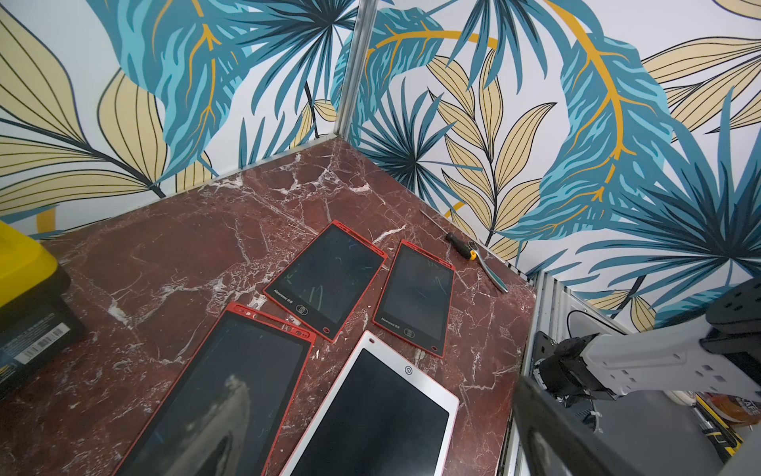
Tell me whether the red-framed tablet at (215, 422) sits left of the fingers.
Yes

